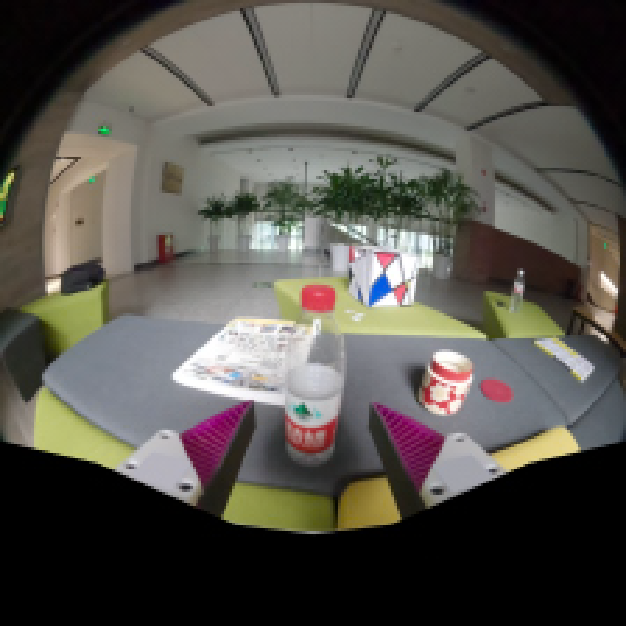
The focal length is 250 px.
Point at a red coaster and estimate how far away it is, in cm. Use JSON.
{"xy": [493, 389], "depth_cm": 40.6}
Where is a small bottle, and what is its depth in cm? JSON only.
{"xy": [317, 356], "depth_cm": 22.2}
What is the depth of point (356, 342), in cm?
62.9
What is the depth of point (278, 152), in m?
5.899
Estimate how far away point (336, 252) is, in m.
3.591
